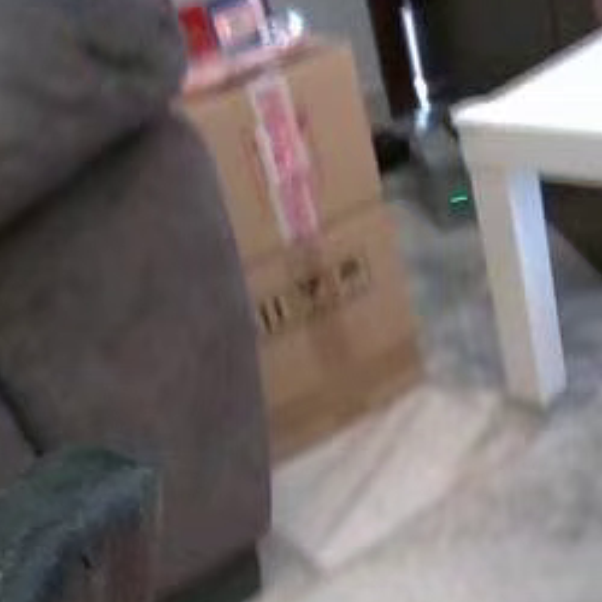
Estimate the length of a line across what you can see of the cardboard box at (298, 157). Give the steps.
Real span ≈ 17.2 cm
Edges: (265, 73), (326, 230)
Apparent span = √((326 − 265)² + (230 − 73)²) = 168 px
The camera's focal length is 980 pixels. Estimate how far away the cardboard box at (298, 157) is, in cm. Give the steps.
Depth = focal length × real span / apparent span = 980 × 17.2 / 168 = 100.3 cm
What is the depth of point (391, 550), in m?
0.97
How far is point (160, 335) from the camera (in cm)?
78.9
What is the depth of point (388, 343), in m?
1.15
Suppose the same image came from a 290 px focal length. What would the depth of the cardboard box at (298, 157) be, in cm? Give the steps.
Depth = focal length × real span / apparent span = 290 × 17.2 / 168 = 29.7 cm
